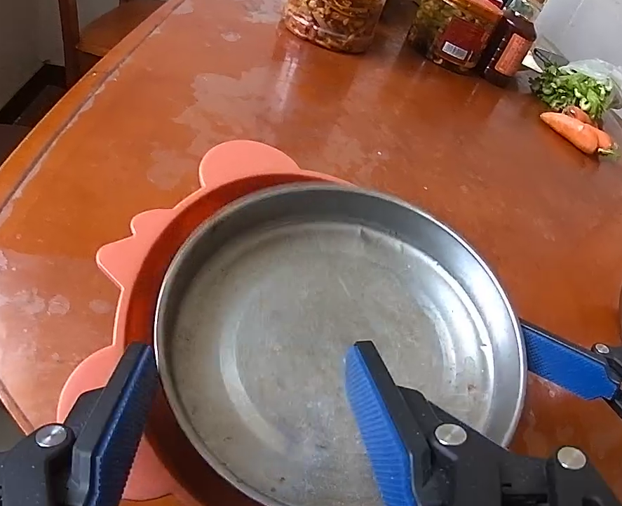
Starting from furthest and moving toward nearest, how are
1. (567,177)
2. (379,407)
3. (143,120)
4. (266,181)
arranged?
1. (567,177)
2. (143,120)
3. (266,181)
4. (379,407)

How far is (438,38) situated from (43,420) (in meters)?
0.526

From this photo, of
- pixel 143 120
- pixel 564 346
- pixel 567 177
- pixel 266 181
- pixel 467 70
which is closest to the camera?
pixel 564 346

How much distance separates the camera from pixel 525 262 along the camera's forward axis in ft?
0.943

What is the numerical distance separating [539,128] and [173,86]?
437mm

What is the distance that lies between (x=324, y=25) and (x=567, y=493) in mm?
419

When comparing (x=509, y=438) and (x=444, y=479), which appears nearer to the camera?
(x=444, y=479)

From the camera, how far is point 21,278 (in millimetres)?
161

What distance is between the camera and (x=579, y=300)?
0.286 metres

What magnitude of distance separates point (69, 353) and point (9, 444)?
0.814 metres

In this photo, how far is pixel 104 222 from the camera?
0.639 ft

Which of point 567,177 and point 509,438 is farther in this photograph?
point 567,177

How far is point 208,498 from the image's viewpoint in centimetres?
10.8

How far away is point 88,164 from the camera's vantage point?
0.214 meters

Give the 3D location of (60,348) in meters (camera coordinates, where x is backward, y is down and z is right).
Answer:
(-0.151, 0.040, -0.100)

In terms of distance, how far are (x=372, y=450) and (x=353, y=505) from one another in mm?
38

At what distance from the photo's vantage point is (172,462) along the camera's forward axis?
0.365 ft

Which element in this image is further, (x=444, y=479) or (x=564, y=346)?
(x=564, y=346)

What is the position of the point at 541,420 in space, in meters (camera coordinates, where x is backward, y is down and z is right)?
(-0.206, 0.094, 0.133)

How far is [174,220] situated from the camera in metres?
0.157

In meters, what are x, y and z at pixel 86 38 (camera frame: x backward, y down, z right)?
(-0.866, -0.534, -0.542)

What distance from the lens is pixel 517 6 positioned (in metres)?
0.445

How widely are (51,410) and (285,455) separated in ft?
0.297
